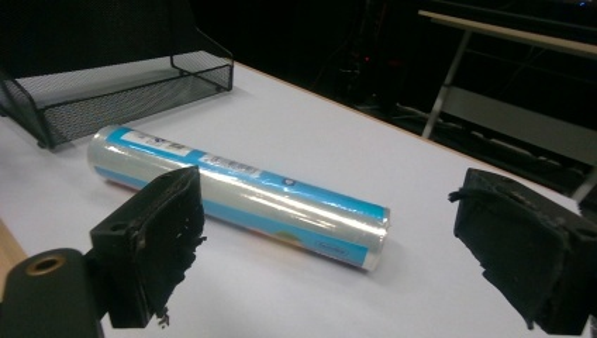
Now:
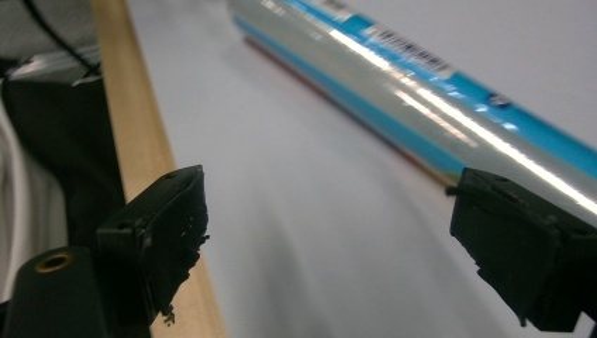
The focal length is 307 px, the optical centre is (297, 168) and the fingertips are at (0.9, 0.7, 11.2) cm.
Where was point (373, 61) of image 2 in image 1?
[211, 176]
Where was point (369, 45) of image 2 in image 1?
[206, 167]
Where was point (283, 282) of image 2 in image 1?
out of view
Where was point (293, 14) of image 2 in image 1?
[147, 157]
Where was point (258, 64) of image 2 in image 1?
[123, 197]
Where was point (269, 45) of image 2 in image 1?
[131, 181]
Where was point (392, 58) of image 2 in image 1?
[222, 172]
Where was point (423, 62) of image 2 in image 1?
[242, 170]
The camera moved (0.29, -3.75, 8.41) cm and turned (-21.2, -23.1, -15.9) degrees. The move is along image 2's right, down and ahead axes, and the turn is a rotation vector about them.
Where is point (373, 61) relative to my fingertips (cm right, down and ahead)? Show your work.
In image 1: (211, 176)
Lens distortion: small
Without the rotation = (211, 176) rotated by (21.2, 23.1, 15.9) degrees = (353, 52)
Parallax in x = 353 − 373 = -20 px
Pixels from centre = 353 − 297 = 56 px
Depth = (focal length × move right − pixels from centre × move ahead) ÷ parallax = (307 × 0.29 − 56 × 8.41) ÷ (-20) = (89.03 − 470.96) ÷ (-20) = -381.93 ÷ (-20) = 19.1 cm
Right of the camera = (x − centre x) × depth ÷ focal length = (373 − 297) × 19.1 ÷ 307 = 4.7 cm
Down from the camera = (y − centre y) × depth ÷ focal length = (61 − 168) × 19.1 ÷ 307 = -6.7 cm
From the fingertips = (right, down, depth) − fingertips = (4.7, -6.7, 19.1) − (0.9, 0.7, 11.2) = (3.8, -7.4, 7.9) cm
Would the fingertips close on that exact spot? no
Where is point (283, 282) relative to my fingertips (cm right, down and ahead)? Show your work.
In image 1: out of view, so can't triangulate
Depth ≈ 16.9 cm
Right of the camera = (x − centre x) × depth ÷ focal length = (283 − 297) × 16.9 ÷ 307 = -0.8 cm
Down from the camera = (y − centre y) × depth ÷ focal length = (282 − 168) × 16.9 ÷ 307 = 6.3 cm
From the fingertips = (right, down, depth) − fingertips = (-0.8, 6.3, 16.9) − (0.9, 0.7, 11.2) = (-1.7, 5.6, 5.7) cm
Would the fingertips close on that exact spot? no
